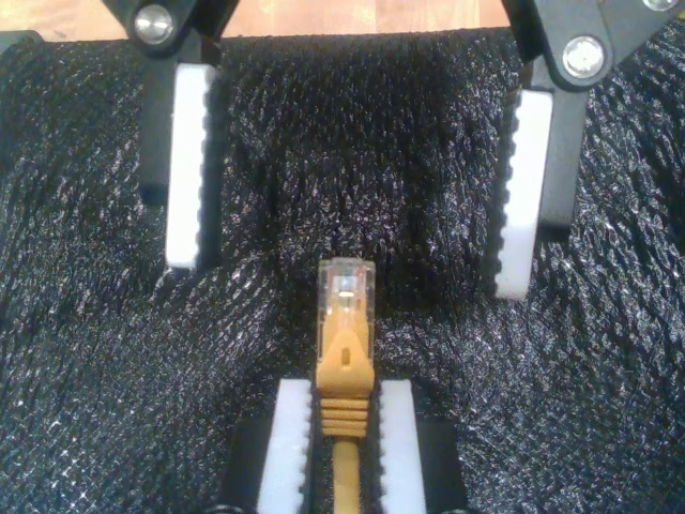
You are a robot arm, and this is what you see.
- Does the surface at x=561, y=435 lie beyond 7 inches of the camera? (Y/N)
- Y
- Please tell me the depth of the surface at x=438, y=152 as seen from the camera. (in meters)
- 0.42 meters.
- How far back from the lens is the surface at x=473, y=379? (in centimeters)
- Approximately 40 centimeters.
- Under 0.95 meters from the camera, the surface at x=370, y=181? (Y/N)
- Y
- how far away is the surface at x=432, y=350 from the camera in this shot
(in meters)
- Roughly 0.40 meters.
